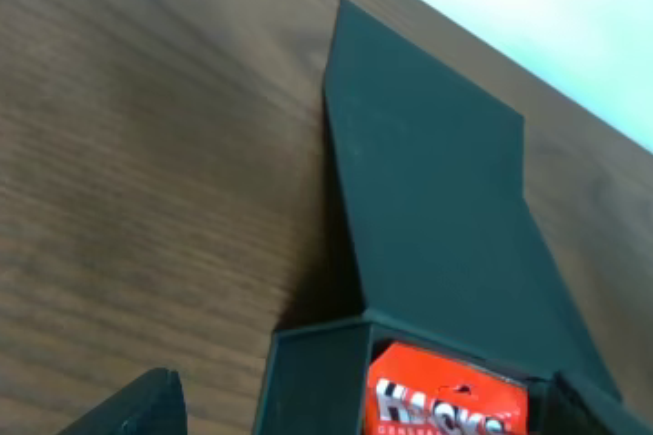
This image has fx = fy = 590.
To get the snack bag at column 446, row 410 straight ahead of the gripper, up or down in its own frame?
Down
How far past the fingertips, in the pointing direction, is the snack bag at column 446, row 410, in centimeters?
14.4 centimeters
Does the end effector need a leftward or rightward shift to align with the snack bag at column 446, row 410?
Right
